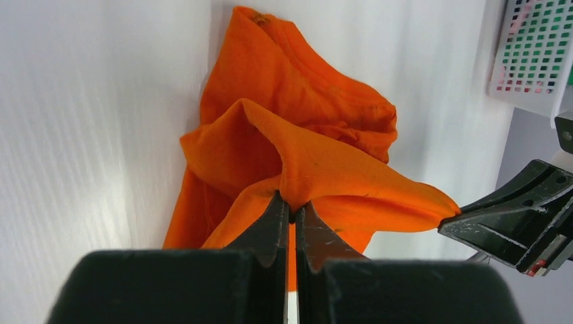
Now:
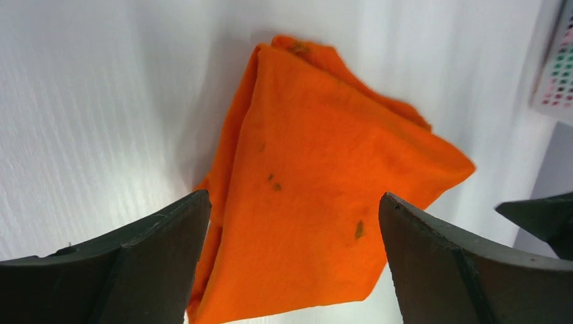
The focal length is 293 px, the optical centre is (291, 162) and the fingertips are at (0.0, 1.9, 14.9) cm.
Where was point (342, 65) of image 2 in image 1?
[302, 39]
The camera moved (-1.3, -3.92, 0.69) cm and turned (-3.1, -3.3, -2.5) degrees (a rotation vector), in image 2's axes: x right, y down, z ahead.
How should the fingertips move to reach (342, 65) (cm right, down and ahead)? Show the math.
Same point in image 1: (302, 39)
Lens distortion: small
Corrected for the turn = (302, 39) rotated by (3.1, 3.3, 2.5) degrees = (325, 20)
Disparity in y = 20 - 65 = -45 px
Pixels from centre = 20 - 162 = -142 px
Depth = (focal length · move down - pixels from centre · move ahead) / disparity = (293 · (-3.92) - (-142) · 0.69) / (-45) = (-1148.56 - (-97.98)) / (-45) = -1050.58 / (-45) = 23.3 cm
Right of the camera = (x - centre x) · depth / focal length = (342 - 291) · 23.3 / 293 = 4.1 cm
Down from the camera = (y - centre y) · depth / focal length = (65 - 162) · 23.3 / 293 = -7.7 cm
Offset = (right, down, depth) - fingertips = (4.1, -7.7, 23.3) - (0.0, 1.9, 14.9) = (4.1, -9.6, 8.4) cm
Between the fingers? no
